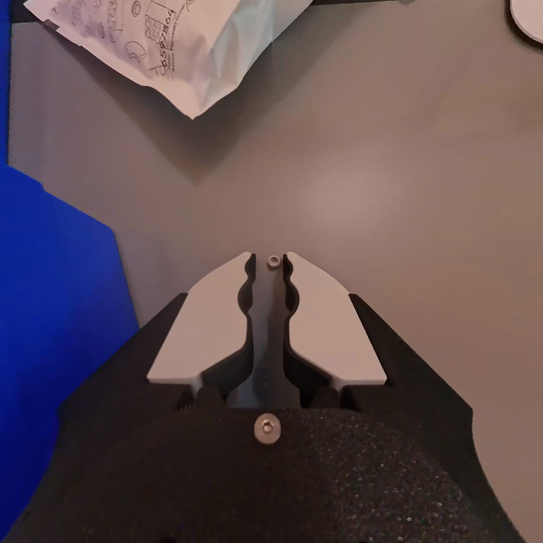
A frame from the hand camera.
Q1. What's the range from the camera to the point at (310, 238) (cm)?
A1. Around 14.9 centimetres

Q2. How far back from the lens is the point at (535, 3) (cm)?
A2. Around 15.5 centimetres

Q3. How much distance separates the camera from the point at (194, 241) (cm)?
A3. Around 15.1 centimetres

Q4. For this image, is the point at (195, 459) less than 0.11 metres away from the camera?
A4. Yep

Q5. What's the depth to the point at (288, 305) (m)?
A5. Around 0.109 metres

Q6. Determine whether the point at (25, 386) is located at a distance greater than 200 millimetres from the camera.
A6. Nope

